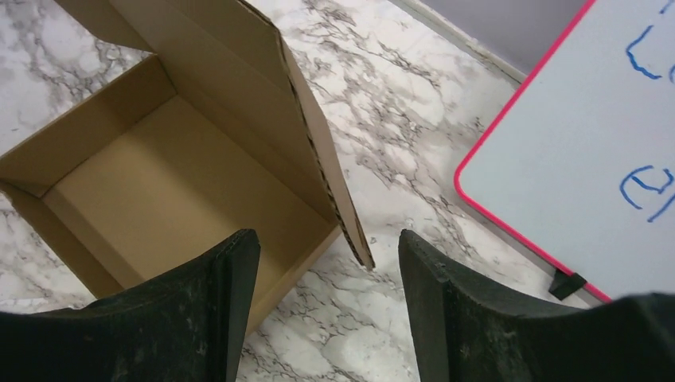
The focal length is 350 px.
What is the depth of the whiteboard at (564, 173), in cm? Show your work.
Physical size ~ 21.6 cm
Opposite edges: (564, 32), (564, 270)
Size in pixels = 270 - 32 = 238 px
Distance = focal length * physical size / size in pixels = 350 * 21.6 / 238 = 31.8 cm
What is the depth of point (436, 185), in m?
0.383
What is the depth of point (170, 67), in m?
0.332
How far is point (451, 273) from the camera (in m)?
0.093
